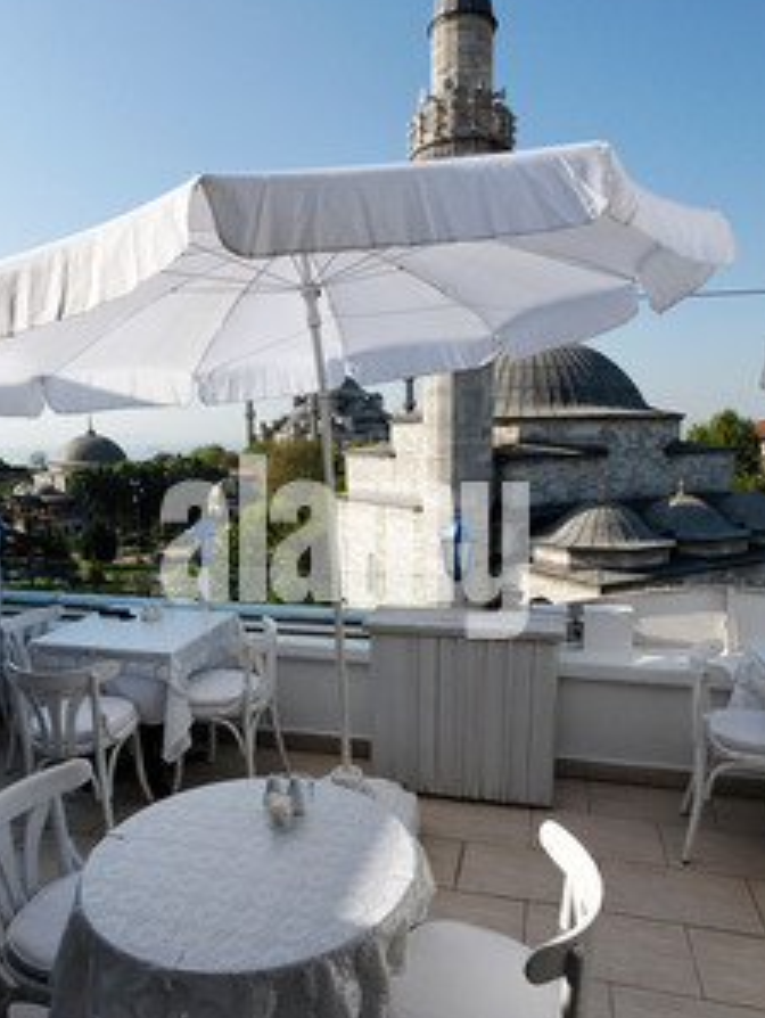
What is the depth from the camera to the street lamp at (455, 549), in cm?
394.3
